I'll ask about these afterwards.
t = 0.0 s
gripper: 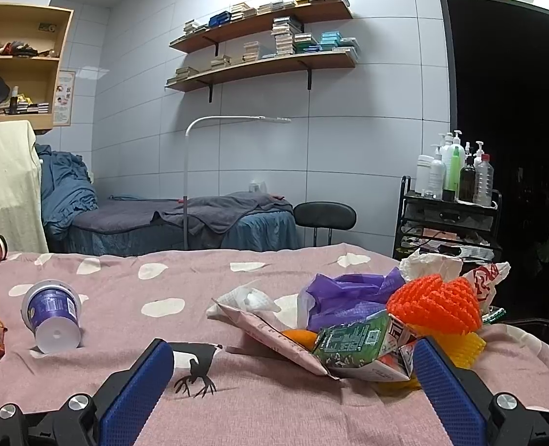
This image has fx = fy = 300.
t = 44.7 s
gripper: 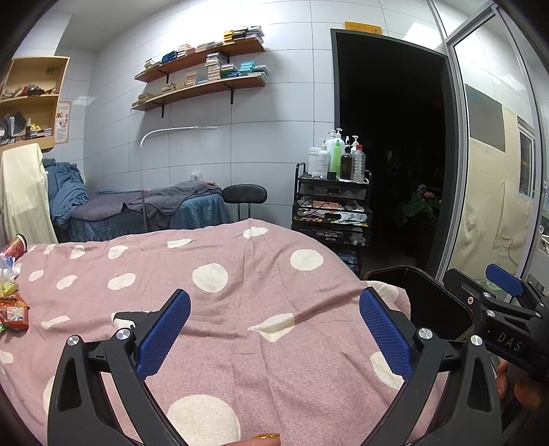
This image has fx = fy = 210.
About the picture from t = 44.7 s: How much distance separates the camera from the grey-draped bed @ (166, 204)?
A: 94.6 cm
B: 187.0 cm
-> A
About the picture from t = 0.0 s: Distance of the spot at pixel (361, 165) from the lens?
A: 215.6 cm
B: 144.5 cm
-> B
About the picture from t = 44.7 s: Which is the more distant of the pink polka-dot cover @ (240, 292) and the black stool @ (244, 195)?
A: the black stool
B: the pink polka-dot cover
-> A
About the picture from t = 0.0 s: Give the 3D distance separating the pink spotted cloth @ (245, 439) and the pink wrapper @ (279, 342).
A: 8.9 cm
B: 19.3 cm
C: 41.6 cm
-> A
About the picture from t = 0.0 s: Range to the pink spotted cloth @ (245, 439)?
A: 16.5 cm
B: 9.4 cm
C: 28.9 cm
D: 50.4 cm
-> A
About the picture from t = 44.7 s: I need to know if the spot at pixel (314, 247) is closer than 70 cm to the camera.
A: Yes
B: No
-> A
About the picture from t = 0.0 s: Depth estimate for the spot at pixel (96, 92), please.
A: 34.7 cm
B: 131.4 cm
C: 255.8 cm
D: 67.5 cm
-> C
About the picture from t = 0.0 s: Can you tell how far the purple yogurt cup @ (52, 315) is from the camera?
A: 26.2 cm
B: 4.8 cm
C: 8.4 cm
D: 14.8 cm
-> A
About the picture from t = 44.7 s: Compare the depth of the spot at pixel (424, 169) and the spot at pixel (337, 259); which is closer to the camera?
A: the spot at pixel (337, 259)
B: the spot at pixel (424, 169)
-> A
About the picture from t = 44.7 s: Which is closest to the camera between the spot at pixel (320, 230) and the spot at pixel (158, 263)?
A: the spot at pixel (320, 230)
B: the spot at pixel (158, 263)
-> B
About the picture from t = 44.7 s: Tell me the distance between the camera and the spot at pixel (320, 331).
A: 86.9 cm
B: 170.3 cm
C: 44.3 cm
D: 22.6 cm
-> D
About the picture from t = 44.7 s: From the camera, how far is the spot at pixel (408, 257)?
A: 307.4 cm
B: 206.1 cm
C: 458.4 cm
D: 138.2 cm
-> B
